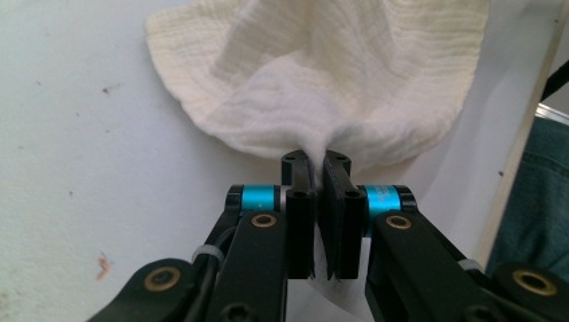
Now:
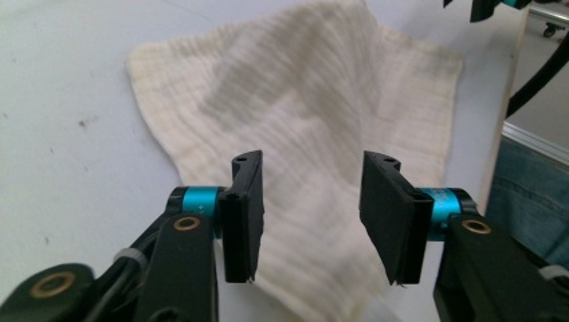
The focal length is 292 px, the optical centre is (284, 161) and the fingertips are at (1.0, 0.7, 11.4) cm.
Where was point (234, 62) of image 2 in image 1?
[240, 22]
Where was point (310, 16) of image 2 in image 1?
out of view
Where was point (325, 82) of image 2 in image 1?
[325, 34]
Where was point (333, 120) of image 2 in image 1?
[339, 73]
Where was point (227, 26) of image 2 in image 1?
out of view
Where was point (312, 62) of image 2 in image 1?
[314, 15]
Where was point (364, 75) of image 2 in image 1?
[374, 26]
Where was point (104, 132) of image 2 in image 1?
[125, 98]
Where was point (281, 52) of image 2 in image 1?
[286, 8]
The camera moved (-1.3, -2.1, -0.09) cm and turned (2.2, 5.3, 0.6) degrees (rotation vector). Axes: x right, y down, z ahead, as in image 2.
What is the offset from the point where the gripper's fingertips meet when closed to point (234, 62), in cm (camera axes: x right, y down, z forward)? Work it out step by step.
In image 1: (240, 22)
Lens distortion: small
Without the rotation = (240, 22) rotated by (-2.2, -5.3, -0.6) degrees = (212, 34)
Shift in y = 34 − 62 = -28 px
Pixels from centre = 34 − 161 = -127 px
Depth = (focal length × move down − pixels from centre × move ahead) ÷ shift = (292 × (-2.1) − (-127) × (-0.09)) ÷ (-28) = (-613.2 − 11.43) ÷ (-28) = -624.63 ÷ (-28) = 22.3 cm
Right of the camera = (x − centre x) × depth ÷ focal length = (234 − 284) × 22.3 ÷ 292 = -3.8 cm
Down from the camera = (y − centre y) × depth ÷ focal length = (62 − 161) × 22.3 ÷ 292 = -7.6 cm
From the fingertips = (right, down, depth) − fingertips = (-3.8, -7.6, 22.3) − (1.0, 0.7, 11.4) = (-4.8, -8.3, 10.9) cm
Between the fingers? no
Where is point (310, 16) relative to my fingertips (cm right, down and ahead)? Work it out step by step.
In image 1: out of view, so can't triangulate
Depth by eye ≈ 19.5 cm
Right of the camera = (x − centre x) × depth ÷ focal length = (310 − 284) × 19.5 ÷ 292 = 1.7 cm
Down from the camera = (y − centre y) × depth ÷ focal length = (16 − 161) × 19.5 ÷ 292 = -9.7 cm
From the fingertips = (right, down, depth) − fingertips = (1.7, -9.7, 19.5) − (1.0, 0.7, 11.4) = (0.7, -10.4, 8.1) cm
Between the fingers? no
